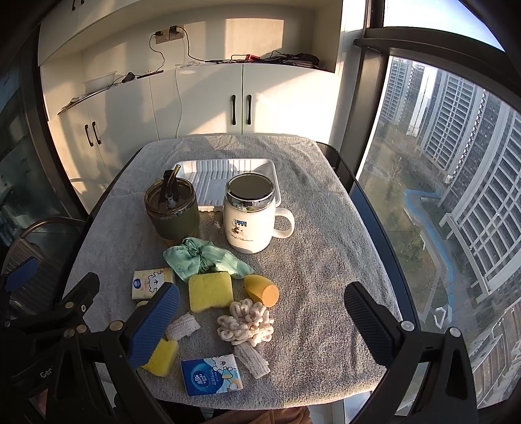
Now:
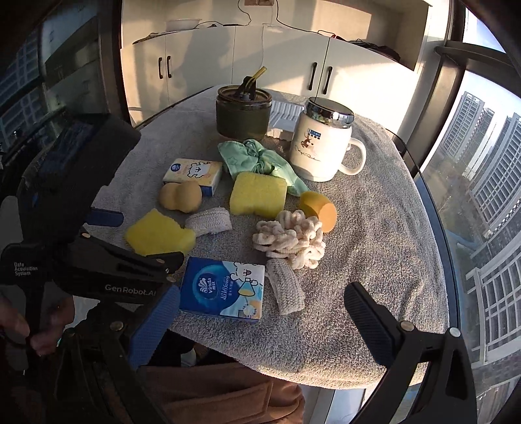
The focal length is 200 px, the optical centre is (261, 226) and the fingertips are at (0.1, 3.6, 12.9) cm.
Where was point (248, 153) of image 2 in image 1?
[190, 253]
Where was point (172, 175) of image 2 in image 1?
[138, 293]
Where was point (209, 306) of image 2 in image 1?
[208, 391]
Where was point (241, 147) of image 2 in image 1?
[182, 250]
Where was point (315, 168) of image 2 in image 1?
[251, 245]
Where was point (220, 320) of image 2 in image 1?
[218, 394]
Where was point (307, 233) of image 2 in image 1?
[256, 321]
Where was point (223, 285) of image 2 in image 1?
[210, 376]
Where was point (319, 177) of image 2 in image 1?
[257, 249]
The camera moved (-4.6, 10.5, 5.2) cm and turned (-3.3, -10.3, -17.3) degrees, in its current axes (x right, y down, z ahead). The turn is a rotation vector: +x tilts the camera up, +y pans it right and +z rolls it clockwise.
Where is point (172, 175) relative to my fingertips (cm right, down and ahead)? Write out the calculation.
In image 1: (138, 293)
Lens distortion: too large to triangulate
Estimated depth ≈ 24.9 cm
Right of the camera ≈ -12.1 cm
Down from the camera ≈ -7.0 cm
From the fingertips = (right, down, depth) − fingertips = (-12.1, -7.0, 24.9) − (0.1, 3.6, 12.9) = (-12.2, -10.6, 12.0) cm
Between the fingers? no
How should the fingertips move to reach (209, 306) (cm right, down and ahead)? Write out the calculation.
In image 1: (208, 391)
Lens distortion: too large to triangulate
Estimated depth ≈ 15.7 cm
Right of the camera ≈ -4.4 cm
Down from the camera ≈ 6.8 cm
From the fingertips = (right, down, depth) − fingertips = (-4.4, 6.8, 15.7) − (0.1, 3.6, 12.9) = (-4.5, 3.2, 2.8) cm
Between the fingers? no
